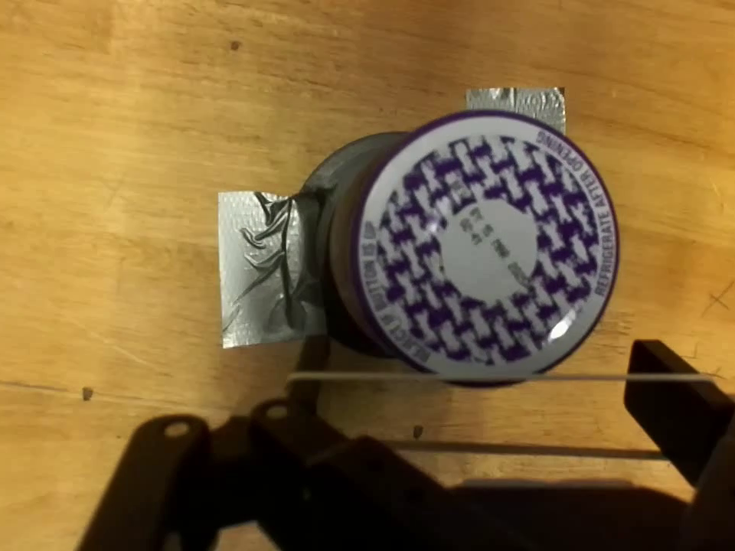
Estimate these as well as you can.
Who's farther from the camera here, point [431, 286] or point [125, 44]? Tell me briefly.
Depth comparison of point [431, 286] and point [125, 44]: the farther is point [125, 44].
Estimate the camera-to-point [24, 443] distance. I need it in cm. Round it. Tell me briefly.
Point [24, 443] has a depth from the camera of 25 cm.
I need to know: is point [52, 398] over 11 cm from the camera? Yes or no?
Yes.
